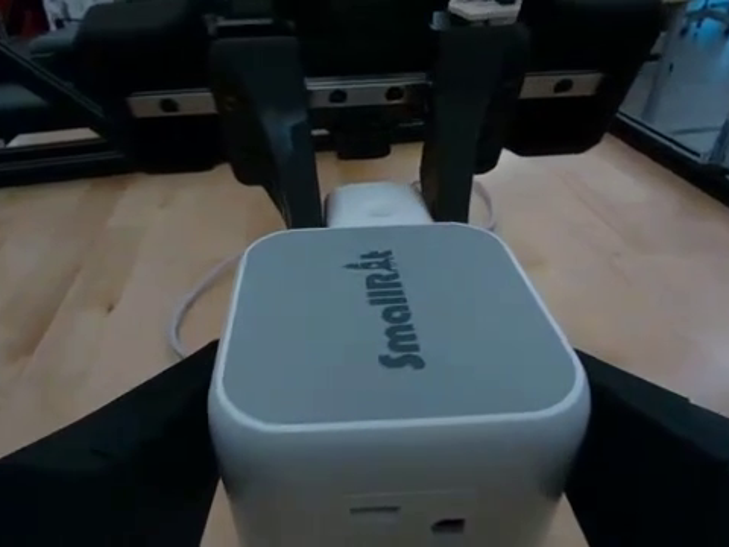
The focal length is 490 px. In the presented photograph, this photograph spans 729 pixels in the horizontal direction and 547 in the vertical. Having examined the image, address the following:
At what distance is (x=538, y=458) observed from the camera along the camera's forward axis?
0.219 feet

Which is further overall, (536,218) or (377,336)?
(536,218)

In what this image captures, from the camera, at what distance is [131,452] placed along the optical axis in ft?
0.19

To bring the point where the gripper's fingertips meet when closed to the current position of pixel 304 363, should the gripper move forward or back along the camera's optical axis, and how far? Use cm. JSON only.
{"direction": "back", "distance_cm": 3.8}

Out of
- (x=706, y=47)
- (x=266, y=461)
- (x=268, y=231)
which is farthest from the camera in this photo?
(x=706, y=47)

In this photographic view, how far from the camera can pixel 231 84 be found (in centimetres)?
14.5

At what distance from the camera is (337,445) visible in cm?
6.3

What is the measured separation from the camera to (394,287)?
86mm

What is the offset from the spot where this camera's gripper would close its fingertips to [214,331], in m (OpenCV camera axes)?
(-0.098, 0.018, 0.193)

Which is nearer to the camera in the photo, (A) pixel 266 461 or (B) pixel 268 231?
(A) pixel 266 461

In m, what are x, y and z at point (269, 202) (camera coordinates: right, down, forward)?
(-0.087, -0.064, 0.441)

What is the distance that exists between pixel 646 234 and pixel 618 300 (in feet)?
0.30

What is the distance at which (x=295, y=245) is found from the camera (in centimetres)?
10.0

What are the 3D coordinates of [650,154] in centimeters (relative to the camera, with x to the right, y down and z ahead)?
(27.4, -11.4, 48.2)

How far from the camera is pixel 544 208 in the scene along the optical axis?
41.5cm

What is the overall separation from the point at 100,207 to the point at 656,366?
45.9cm

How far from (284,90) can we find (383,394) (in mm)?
108

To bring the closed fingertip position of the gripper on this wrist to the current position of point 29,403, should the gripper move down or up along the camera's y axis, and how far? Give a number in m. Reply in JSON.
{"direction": "down", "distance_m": 0.053}

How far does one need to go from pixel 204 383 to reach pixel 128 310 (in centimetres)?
27.7

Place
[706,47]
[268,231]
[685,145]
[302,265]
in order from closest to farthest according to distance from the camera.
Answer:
[302,265]
[268,231]
[685,145]
[706,47]

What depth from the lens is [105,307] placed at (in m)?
0.33

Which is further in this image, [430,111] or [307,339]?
[430,111]

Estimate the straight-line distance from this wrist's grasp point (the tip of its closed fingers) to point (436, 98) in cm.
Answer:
8.3

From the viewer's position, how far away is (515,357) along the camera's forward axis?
0.240 feet

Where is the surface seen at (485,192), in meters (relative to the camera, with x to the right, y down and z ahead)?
(0.105, -0.071, 0.435)
